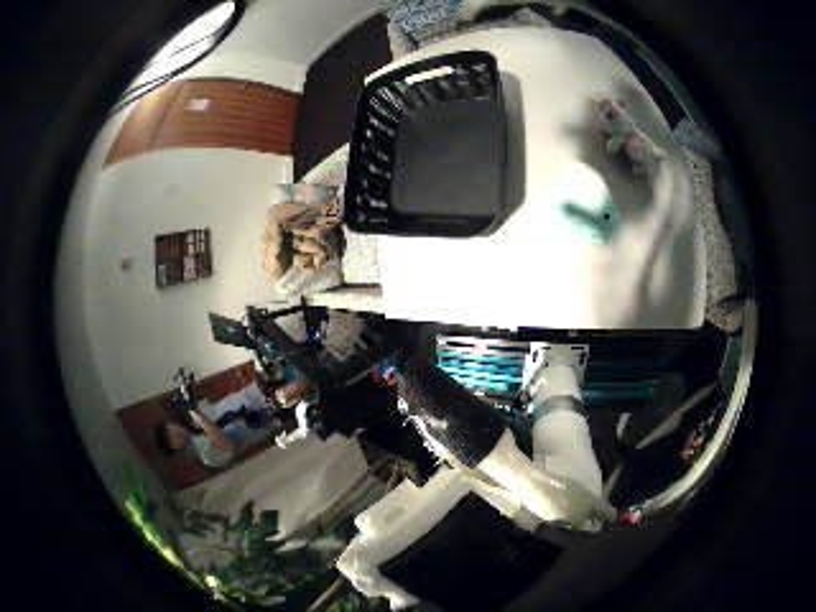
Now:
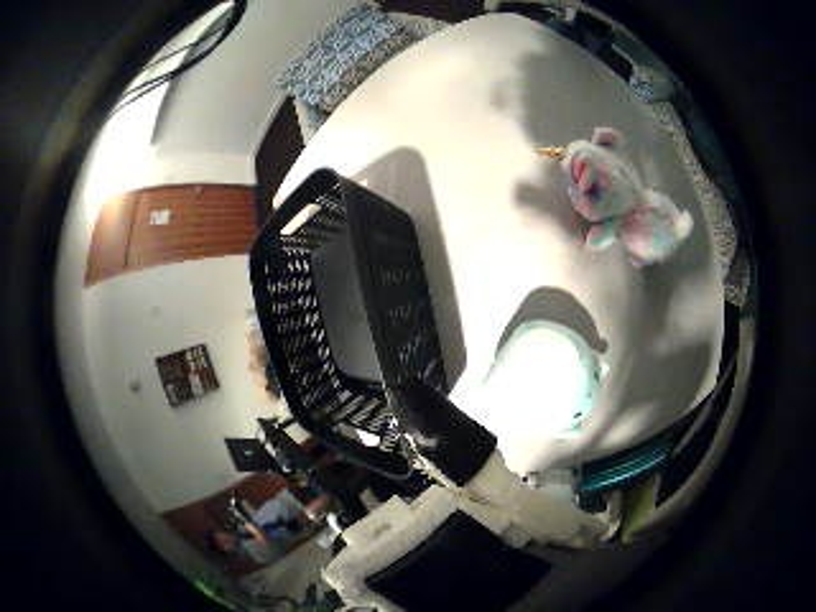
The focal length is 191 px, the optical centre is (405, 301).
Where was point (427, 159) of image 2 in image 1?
[521, 83]
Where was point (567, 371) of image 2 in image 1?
[596, 182]
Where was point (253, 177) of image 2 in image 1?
[300, 85]
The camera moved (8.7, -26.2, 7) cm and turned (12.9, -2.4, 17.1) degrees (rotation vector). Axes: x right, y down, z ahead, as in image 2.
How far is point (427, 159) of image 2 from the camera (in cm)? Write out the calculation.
Same point in image 1: (521, 83)
Lens distortion: too large to triangulate
Depth by eye ≈ 22.7 cm
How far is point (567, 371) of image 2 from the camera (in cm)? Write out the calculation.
Same point in image 1: (596, 182)
Lens distortion: too large to triangulate
Depth by eye ≈ 12.5 cm
